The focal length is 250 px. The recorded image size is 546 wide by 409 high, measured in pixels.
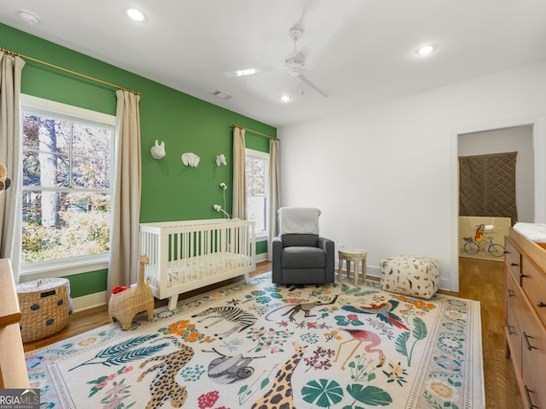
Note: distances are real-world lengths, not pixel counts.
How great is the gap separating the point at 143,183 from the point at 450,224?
3.78 metres

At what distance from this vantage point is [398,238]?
11.4 ft

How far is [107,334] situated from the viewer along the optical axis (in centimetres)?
217

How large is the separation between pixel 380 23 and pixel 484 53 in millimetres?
1236

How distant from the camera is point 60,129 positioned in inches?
103

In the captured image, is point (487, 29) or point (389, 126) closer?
point (487, 29)

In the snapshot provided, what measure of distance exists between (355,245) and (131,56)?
371cm

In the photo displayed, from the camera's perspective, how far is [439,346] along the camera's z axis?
1862mm

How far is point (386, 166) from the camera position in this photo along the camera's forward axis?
11.7 feet

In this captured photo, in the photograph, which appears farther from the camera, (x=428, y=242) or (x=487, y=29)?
(x=428, y=242)

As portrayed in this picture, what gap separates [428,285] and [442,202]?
108 cm

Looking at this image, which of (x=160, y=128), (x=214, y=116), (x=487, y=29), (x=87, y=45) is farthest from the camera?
(x=214, y=116)

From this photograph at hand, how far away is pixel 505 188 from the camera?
4.75m

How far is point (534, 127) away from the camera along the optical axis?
8.27ft

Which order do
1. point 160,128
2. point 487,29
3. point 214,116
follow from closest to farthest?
1. point 487,29
2. point 160,128
3. point 214,116

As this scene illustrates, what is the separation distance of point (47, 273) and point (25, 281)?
0.15m

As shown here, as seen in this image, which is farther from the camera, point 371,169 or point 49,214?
point 371,169

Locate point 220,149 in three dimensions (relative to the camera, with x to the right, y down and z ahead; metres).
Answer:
(-0.80, -0.84, 3.90)

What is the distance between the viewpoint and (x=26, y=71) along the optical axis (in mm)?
2320

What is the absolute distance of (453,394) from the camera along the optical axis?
4.63 ft

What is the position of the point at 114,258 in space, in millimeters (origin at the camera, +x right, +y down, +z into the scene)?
(-1636, 559, 2699)

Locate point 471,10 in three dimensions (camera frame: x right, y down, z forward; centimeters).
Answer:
(151, -148, 182)

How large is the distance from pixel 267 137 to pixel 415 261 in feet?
10.5
